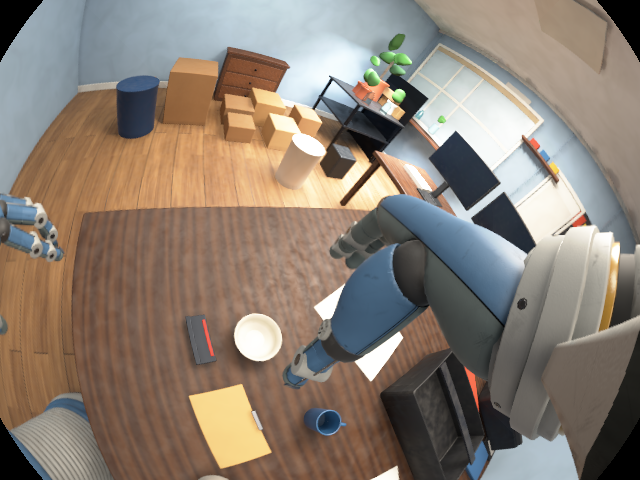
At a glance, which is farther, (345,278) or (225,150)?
(225,150)

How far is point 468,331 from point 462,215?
11.274ft

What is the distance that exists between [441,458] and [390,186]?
3.406 m

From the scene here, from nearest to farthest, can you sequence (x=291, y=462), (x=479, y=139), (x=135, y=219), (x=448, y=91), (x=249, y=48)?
(x=291, y=462) → (x=135, y=219) → (x=249, y=48) → (x=479, y=139) → (x=448, y=91)

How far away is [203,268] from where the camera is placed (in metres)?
0.594

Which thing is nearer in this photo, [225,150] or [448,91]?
[225,150]

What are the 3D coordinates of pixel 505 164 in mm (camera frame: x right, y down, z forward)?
(2537, -1033, 2141)

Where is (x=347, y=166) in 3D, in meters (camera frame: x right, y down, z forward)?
(0.322, -0.859, 2.471)

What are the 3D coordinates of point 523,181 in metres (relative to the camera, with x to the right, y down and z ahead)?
(2.687, -0.772, 1.960)

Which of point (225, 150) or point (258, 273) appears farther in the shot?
point (225, 150)

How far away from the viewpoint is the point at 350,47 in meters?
2.535

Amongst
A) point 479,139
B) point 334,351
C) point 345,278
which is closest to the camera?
point 334,351

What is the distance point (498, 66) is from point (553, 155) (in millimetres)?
1593

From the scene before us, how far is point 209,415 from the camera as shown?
0.375 meters

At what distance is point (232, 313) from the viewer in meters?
0.570

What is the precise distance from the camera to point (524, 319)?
45mm

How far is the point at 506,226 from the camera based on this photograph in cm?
139.6

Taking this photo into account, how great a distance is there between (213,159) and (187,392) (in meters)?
1.954

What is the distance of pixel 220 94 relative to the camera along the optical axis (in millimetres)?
2331

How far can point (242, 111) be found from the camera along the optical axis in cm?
212.2

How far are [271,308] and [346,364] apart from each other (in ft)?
1.020

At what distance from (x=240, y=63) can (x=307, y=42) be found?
3.531 ft

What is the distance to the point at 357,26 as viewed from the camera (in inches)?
86.45
